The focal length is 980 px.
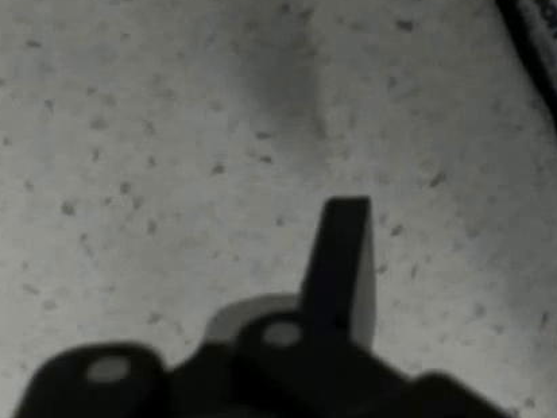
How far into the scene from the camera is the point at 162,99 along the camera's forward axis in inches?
7.73

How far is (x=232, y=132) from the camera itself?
0.637 ft

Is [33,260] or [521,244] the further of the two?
[33,260]

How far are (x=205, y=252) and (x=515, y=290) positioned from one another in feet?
0.206

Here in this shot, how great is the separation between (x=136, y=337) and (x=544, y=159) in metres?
0.095

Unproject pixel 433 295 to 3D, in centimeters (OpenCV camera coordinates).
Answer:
(3.1, 1.7, 19.3)

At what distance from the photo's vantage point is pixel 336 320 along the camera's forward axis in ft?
0.400

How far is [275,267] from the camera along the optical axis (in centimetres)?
20.2

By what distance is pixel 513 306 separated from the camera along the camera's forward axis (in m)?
0.189

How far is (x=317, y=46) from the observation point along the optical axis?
183 millimetres

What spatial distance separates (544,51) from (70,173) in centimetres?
10.6

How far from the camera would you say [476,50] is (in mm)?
173

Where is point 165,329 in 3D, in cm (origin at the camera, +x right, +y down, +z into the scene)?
(-2.3, 2.5, 21.5)

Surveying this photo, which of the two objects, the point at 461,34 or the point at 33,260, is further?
the point at 33,260

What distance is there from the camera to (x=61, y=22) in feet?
0.647

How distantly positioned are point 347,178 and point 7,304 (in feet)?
0.267

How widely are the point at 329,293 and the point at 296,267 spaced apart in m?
0.072

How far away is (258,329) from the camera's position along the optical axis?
0.117 meters

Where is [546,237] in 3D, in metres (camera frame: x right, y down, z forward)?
(0.050, 0.006, 0.182)

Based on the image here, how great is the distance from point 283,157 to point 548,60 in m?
0.066
